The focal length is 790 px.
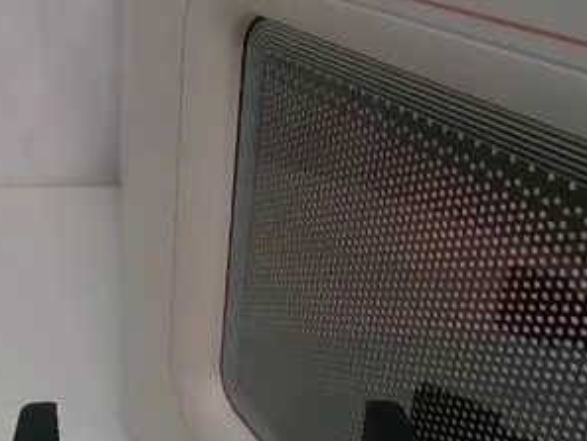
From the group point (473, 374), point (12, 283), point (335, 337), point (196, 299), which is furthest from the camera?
point (12, 283)

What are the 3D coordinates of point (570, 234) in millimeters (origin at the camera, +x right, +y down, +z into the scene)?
(50, 2, 154)

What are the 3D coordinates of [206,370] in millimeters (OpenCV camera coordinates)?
(-31, 52, 277)

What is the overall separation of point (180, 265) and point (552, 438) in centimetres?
13.2

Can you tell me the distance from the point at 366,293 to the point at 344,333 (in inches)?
0.63

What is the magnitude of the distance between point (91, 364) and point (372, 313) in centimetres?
22.8

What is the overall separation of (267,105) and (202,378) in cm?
10.8

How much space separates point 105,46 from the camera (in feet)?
1.74

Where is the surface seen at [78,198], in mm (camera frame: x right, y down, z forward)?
(-155, -15, 553)

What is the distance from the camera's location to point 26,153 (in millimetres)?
550

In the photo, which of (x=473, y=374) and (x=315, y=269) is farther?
(x=315, y=269)

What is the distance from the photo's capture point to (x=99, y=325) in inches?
16.57

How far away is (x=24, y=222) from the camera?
1.678 ft

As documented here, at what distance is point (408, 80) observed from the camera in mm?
175

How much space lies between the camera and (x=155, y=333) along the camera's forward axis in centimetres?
29.1

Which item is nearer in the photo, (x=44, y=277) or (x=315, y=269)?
(x=315, y=269)

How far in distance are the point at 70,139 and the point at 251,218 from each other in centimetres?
35.3

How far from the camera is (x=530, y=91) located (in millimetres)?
146

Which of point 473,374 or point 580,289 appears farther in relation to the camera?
point 473,374

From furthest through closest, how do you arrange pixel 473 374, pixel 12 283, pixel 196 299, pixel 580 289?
pixel 12 283 → pixel 196 299 → pixel 473 374 → pixel 580 289

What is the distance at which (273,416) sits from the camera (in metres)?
0.25

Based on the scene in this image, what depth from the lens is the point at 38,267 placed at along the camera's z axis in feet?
1.52

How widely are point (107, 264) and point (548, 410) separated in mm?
352
